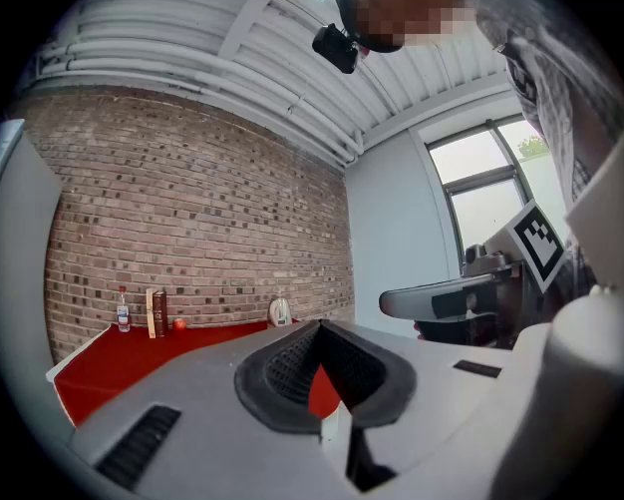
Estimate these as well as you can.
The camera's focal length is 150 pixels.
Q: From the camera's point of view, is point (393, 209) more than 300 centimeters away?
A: No
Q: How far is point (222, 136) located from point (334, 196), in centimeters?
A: Somewhere around 134.0 centimeters.
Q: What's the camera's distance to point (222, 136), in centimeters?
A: 96.0 centimeters from the camera.
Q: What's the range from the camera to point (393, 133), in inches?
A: 55.6 inches, roughly.
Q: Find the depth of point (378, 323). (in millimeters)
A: I'd estimate 1513 millimeters.
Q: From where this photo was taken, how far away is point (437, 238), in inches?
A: Roughly 45.2 inches from the viewpoint.
